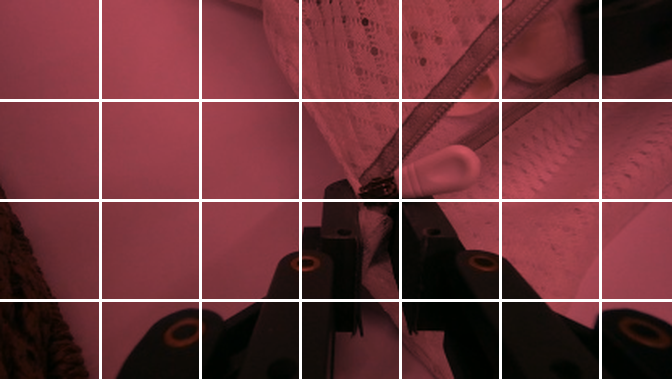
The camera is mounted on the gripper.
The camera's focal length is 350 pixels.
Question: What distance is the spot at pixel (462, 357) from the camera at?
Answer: The spot at pixel (462, 357) sits about 6.5 centimeters away.

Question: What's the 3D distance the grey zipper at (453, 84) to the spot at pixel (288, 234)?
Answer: Approximately 6.6 centimeters.

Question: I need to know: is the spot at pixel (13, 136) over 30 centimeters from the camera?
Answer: No

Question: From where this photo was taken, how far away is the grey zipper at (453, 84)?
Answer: I'd say 8.3 centimeters.

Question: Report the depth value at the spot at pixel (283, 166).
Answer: 12.7 centimeters.

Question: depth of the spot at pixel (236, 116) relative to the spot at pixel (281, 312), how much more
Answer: Close to 8.1 centimeters.

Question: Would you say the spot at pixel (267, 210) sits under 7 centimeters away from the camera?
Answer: No

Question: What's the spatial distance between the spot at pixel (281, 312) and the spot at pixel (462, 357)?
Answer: Estimated: 3.5 centimeters.

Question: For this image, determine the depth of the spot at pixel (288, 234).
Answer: Maybe 11.3 centimeters.

